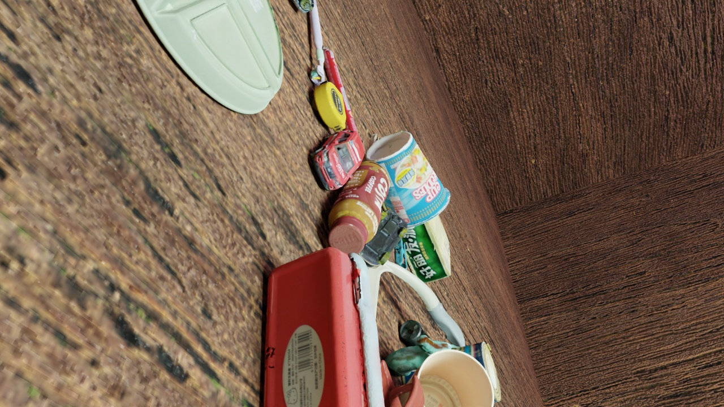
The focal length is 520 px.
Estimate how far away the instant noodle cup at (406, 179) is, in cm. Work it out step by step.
Endpoints: (378, 138), (431, 219)
Actual size ≈ 13.6 cm
Size in the image = sqrt((431 - 378)^2 + (219 - 138)^2) = 97 px
Distance from the camera = focal length * actual size / size in the image = 520 * 13.6 / 97 = 72.9 cm
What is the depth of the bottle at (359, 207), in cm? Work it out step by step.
Endpoints: (379, 165), (340, 250)
Actual size ≈ 11.2 cm
Size in the image = sqrt((379 - 340)^2 + (250 - 165)^2) = 94 px
Distance from the camera = focal length * actual size / size in the image = 520 * 11.2 / 94 = 62.0 cm
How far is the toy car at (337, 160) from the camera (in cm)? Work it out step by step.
Endpoints: (360, 137), (319, 179)
Actual size ≈ 7.1 cm
Size in the image = sqrt((360 - 319)^2 + (179 - 137)^2) = 59 px
Distance from the camera = focal length * actual size / size in the image = 520 * 7.1 / 59 = 62.6 cm
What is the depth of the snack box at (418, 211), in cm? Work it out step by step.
Endpoints: (391, 134), (448, 276)
Actual size ≈ 25.8 cm
Size in the image = sqrt((448 - 391)^2 + (276 - 134)^2) = 153 px
Distance from the camera = focal length * actual size / size in the image = 520 * 25.8 / 153 = 87.7 cm
